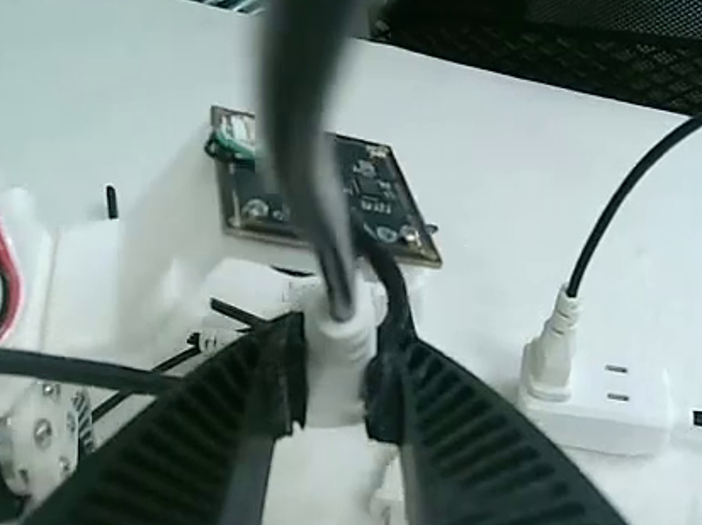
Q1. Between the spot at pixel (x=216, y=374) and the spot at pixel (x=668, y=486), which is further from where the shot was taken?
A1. Probably the spot at pixel (x=668, y=486).

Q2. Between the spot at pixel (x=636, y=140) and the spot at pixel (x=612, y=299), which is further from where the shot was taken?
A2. Probably the spot at pixel (x=636, y=140).

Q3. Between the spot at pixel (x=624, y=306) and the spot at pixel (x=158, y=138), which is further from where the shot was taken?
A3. Probably the spot at pixel (x=158, y=138).

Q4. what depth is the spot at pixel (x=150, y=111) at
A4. Estimated at 39.4 cm.

